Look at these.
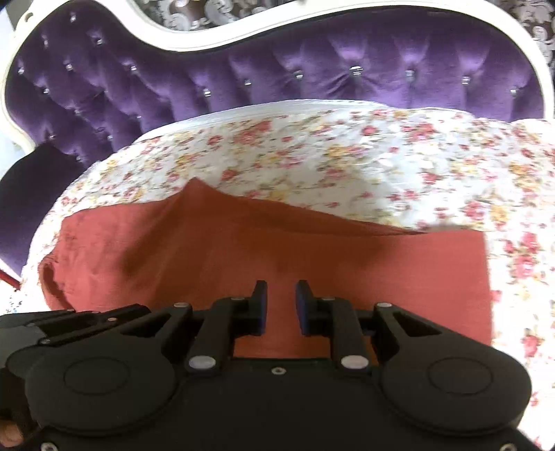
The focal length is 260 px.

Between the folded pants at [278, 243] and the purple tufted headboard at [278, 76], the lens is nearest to the folded pants.
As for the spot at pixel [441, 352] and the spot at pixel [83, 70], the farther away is the spot at pixel [83, 70].
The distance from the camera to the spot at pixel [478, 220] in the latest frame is twenty-one centimetres.
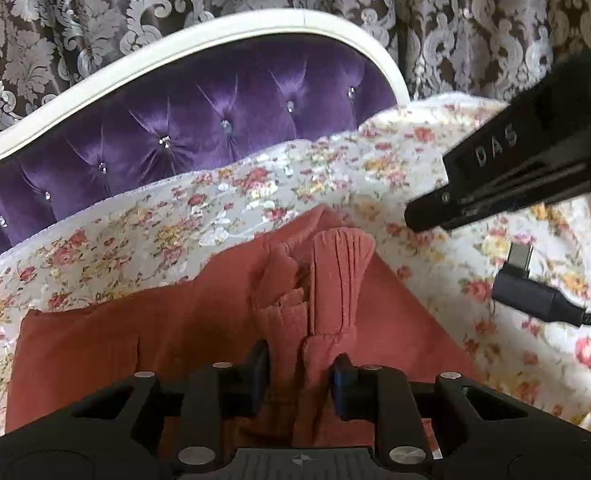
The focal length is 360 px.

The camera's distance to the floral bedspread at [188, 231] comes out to thirty-seven centimetres.
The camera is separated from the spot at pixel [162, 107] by forty-five centimetres.
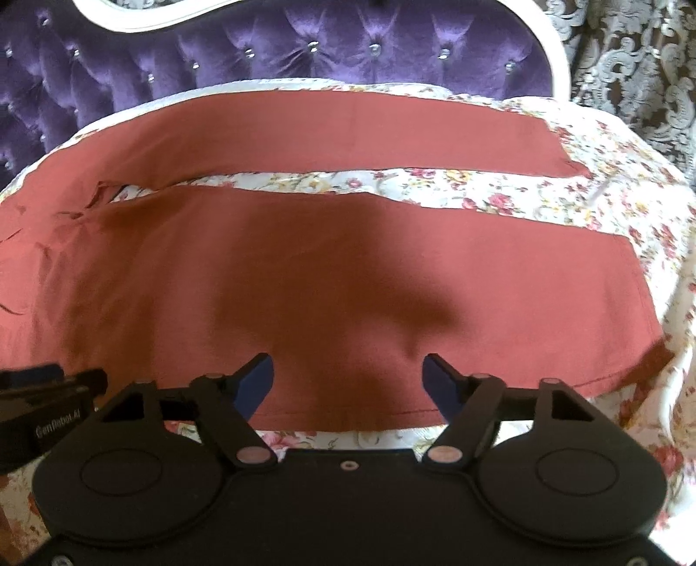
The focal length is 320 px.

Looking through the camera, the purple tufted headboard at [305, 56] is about thirty-eight centimetres away.
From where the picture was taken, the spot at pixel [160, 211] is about twenty-five centimetres away.
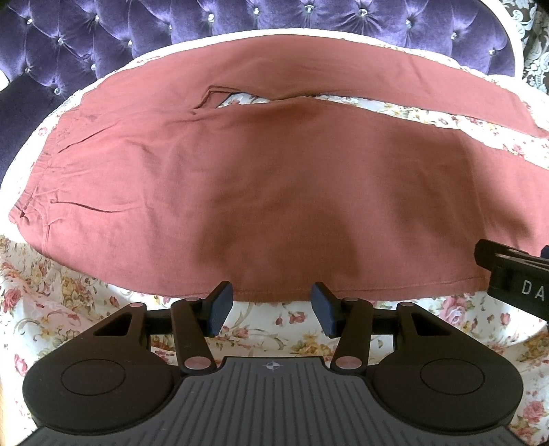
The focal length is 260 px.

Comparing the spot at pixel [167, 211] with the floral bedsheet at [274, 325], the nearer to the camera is the floral bedsheet at [274, 325].
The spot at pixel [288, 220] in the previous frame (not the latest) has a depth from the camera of twenty-four centimetres.
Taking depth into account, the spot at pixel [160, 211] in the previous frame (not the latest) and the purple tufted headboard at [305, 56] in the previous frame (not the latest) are thirty-one centimetres apart.
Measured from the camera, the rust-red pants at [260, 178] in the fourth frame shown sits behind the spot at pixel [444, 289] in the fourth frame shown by six centimetres.
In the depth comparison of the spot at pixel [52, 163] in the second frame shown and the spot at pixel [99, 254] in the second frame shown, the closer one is the spot at pixel [99, 254] in the second frame shown.
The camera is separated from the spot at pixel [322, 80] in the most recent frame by thirty centimetres.
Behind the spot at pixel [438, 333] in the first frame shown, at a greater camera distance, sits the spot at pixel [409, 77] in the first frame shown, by twenty-six centimetres.
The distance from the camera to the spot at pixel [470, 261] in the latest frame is eighteen centimetres.
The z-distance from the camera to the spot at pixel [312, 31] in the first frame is thirty-three centimetres.
